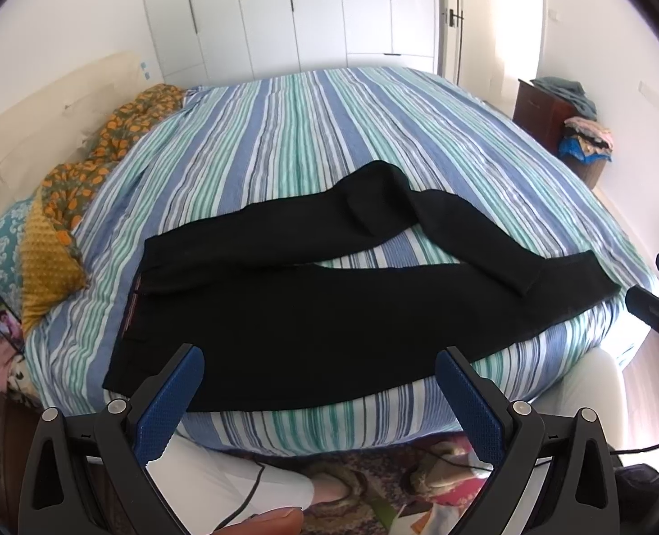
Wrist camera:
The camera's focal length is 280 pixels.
Looking through the camera, the spot at (206, 241) is about 49.2 cm away.
Looking through the camera, the spot at (396, 79) is about 119.3 cm away.
The range from the camera to the spot at (491, 81) is 231.4 cm.
When the spot at (387, 56) and the spot at (369, 409) are compared by distance to the camera, the closer is the spot at (369, 409).
